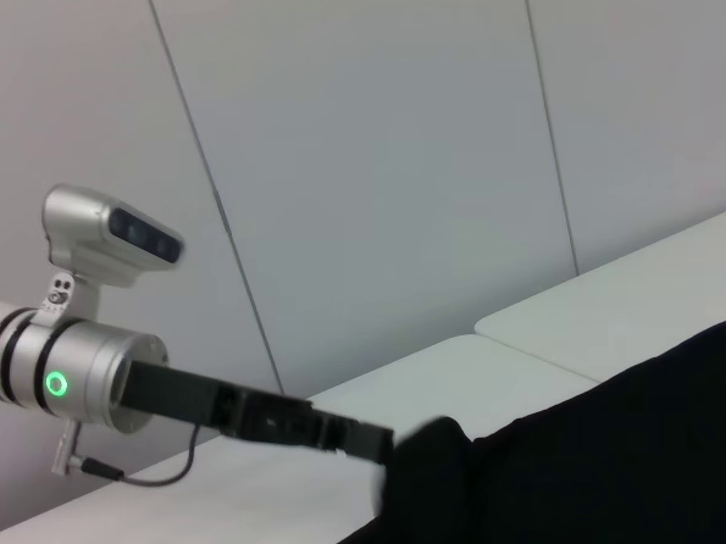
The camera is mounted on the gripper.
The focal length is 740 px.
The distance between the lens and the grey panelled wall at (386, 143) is 79.1 centimeters.
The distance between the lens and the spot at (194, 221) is 73.9 centimeters.
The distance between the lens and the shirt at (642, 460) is 48.6 centimeters.
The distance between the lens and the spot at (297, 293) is 79.2 centimeters.
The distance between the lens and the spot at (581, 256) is 90.9 centimeters.
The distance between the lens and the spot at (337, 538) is 50.5 centimeters.
